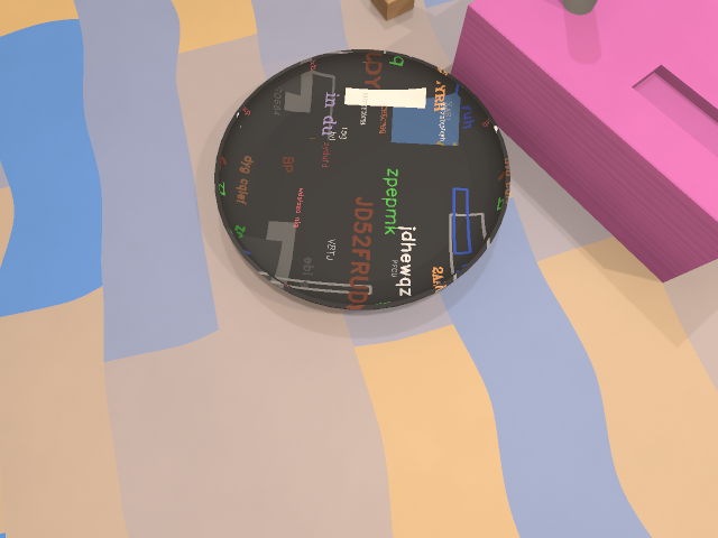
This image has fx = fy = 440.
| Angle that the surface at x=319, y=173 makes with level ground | 0 degrees |
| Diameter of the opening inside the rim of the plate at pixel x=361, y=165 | 16.2 centimeters |
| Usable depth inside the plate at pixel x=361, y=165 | 1.4 centimeters |
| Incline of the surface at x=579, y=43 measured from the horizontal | 0 degrees |
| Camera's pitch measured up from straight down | 18 degrees |
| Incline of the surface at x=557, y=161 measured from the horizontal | 90 degrees |
